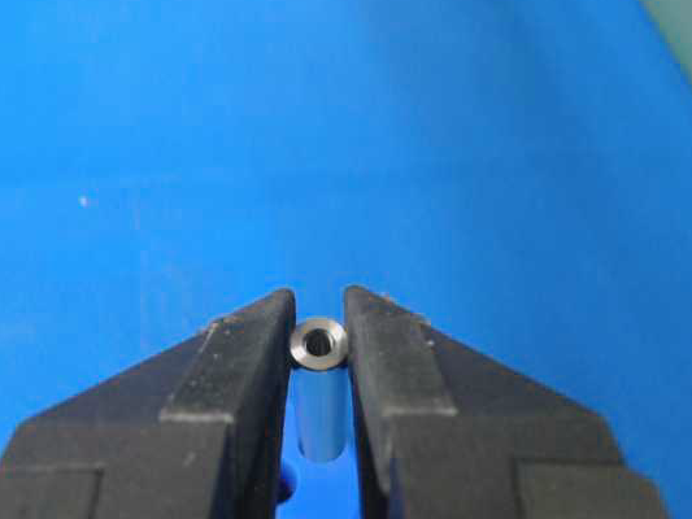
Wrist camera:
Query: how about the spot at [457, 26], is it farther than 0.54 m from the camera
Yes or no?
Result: no
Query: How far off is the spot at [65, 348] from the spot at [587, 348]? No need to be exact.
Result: A string stretched from the spot at [587, 348] to the spot at [65, 348] would measure 0.19 m.
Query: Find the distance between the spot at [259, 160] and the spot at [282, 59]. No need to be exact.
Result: Measured point to point, the spot at [259, 160] and the spot at [282, 59] are 0.06 m apart.
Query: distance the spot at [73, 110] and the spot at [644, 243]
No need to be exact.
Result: The distance of the spot at [73, 110] from the spot at [644, 243] is about 0.24 m.
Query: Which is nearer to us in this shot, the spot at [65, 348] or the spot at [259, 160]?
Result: In the depth comparison of the spot at [65, 348] and the spot at [259, 160], the closer one is the spot at [65, 348].
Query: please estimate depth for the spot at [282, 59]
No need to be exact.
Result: The range from the camera to the spot at [282, 59] is 0.38 m.
